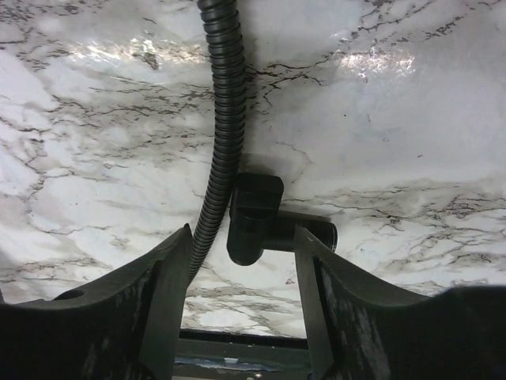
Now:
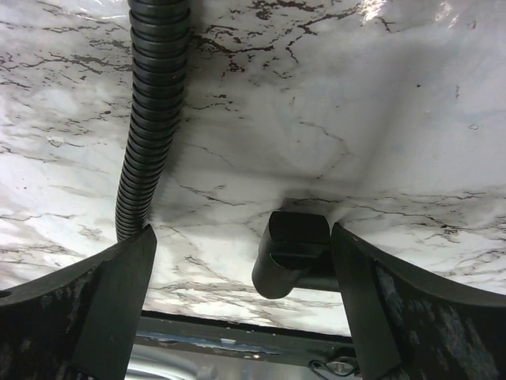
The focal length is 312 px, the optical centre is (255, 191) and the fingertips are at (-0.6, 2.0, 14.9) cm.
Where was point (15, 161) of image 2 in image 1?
[74, 182]
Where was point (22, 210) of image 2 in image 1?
[68, 225]
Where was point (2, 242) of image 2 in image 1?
[42, 258]
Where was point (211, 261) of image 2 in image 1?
[216, 264]
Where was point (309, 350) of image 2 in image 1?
[306, 363]
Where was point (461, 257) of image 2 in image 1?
[409, 244]
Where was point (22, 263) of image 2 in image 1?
[54, 279]
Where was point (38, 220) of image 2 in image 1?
[79, 233]
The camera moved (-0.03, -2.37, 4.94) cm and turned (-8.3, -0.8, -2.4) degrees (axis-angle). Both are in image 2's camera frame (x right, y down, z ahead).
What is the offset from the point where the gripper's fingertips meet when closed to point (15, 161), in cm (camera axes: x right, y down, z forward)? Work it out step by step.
In image 1: (74, 182)
Lens distortion: small
With the camera's turn undone = (74, 182) rotated by (8.3, 0.8, 2.4) degrees = (78, 129)
Disparity in x = 78 - 15 = 63 px
Pixels from centre = 78 - 255 = -177 px
Depth = (focal length · move right - pixels from centre · move ahead) / disparity = (312 · (-0.03) - (-177) · 4.94) / 63 = (-9.36 - (-874.38)) / 63 = 865.02 / 63 = 13.7 cm
Right of the camera ≈ -10.7 cm
Down from the camera ≈ -1.3 cm
Offset = (right, down, depth) - fingertips = (-10.7, -1.3, 13.7) - (-0.6, 2.0, 14.9) = (-10.1, -3.3, -1.2) cm
Between the fingers? no
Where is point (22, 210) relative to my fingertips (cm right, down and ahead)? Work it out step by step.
In image 1: (68, 225)
Lens distortion: small
With the camera's turn undone = (68, 225) rotated by (8.3, 0.8, 2.4) degrees = (74, 172)
Disparity in x = 74 - 22 = 52 px
Pixels from centre = 74 - 255 = -181 px
Depth = (focal length · move right - pixels from centre · move ahead) / disparity = (312 · (-0.03) - (-181) · 4.94) / 52 = (-9.36 - (-894.14)) / 52 = 884.78 / 52 = 17.0 cm
Right of the camera ≈ -12.9 cm
Down from the camera ≈ 1.1 cm
Offset = (right, down, depth) - fingertips = (-12.9, 1.1, 17.0) - (-0.6, 2.0, 14.9) = (-12.3, -0.9, 2.1) cm
Between the fingers? no
